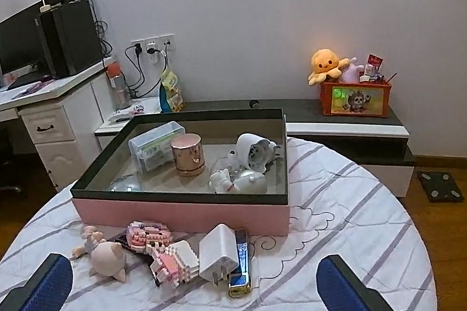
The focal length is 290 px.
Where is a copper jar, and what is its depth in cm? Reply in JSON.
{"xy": [187, 153], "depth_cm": 42.5}
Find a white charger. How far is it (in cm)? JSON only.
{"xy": [220, 253], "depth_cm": 27.7}
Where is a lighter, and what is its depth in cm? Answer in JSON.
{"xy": [240, 267], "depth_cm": 28.3}
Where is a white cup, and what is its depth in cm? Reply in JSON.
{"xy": [253, 148], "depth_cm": 41.5}
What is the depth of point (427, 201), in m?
1.151
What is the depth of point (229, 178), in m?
0.348
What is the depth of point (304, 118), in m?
1.212
